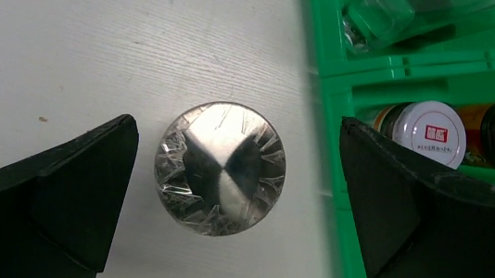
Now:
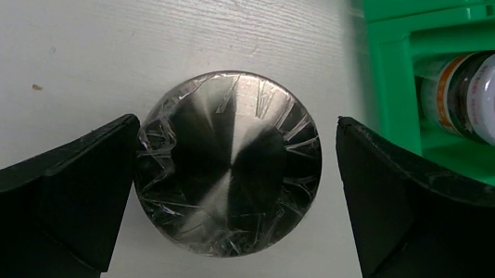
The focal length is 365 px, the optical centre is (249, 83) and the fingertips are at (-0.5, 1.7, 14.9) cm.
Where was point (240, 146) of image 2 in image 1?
[230, 153]
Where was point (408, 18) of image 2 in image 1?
[350, 76]
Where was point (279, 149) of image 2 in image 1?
[256, 157]
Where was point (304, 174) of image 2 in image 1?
[273, 176]
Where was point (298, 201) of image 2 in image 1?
[269, 195]
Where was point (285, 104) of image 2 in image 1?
[262, 126]
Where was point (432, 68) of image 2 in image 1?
[369, 115]
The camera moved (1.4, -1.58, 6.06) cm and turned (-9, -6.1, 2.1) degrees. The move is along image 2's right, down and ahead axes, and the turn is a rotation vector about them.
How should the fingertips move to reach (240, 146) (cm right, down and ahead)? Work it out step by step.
Same point in image 1: (230, 153)
Lens distortion: small
Corrected for the turn = (230, 153) rotated by (9, 6.1, -2.1) degrees = (270, 95)
Parallax in y = 95 − 146 = -51 px
Pixels from centre = 95 − 83 = 12 px
Depth = (focal length × move down − pixels from centre × move ahead) / parallax = (365 × (-1.58) − 12 × 6.06) / (-51) = (-576.7 − 72.72) / (-51) = -649.42 / (-51) = 12.7 cm
Right of the camera = (x − centre x) × depth / focal length = (240 − 249) × 12.7 / 365 = -0.3 cm
Down from the camera = (y − centre y) × depth / focal length = (146 − 83) × 12.7 / 365 = 2.2 cm
From the fingertips = (right, down, depth) − fingertips = (-0.3, 2.2, 12.7) − (-0.5, 1.7, 14.9) = (0.2, 0.5, -2.2) cm
Between the fingers? maybe
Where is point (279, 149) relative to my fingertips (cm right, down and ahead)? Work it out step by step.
Same point in image 1: (256, 157)
Lens distortion: small
Corrected for the turn = (256, 157) rotated by (9, 6.1, -2.1) degrees = (296, 98)
Parallax in y = 98 − 149 = -51 px
Pixels from centre = 98 − 83 = 15 px
Depth = (focal length × move down − pixels from centre × move ahead) / parallax = (365 × (-1.58) − 15 × 6.06) / (-51) = (-576.7 − 90.9) / (-51) = -667.6 / (-51) = 13.1 cm
Right of the camera = (x − centre x) × depth / focal length = (279 − 249) × 13.1 / 365 = 1.1 cm
Down from the camera = (y − centre y) × depth / focal length = (149 − 83) × 13.1 / 365 = 2.4 cm
From the fingertips = (right, down, depth) − fingertips = (1.1, 2.4, 13.1) − (-0.5, 1.7, 14.9) = (1.6, 0.7, -1.8) cm
Between the fingers? yes
